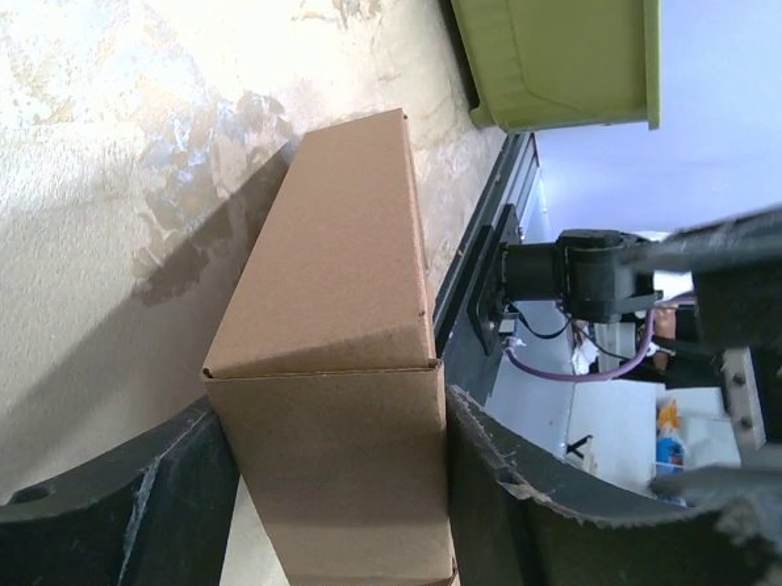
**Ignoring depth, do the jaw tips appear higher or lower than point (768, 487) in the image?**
The jaw tips are higher in the image.

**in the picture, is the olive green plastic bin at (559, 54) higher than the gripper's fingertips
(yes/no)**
Yes.

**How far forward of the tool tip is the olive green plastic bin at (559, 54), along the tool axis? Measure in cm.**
35.9 centimetres forward.

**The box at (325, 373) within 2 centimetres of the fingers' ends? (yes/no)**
No.

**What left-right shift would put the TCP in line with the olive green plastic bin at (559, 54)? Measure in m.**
Looks like 0.170 metres to the right.

